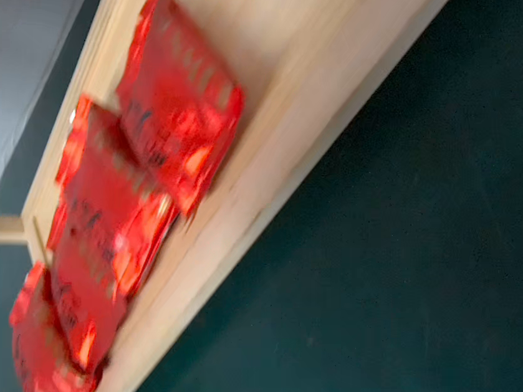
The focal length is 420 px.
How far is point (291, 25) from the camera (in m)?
0.153
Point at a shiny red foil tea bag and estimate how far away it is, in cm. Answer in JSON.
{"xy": [178, 90], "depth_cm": 16.0}
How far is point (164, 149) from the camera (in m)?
0.165
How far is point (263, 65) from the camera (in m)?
0.163
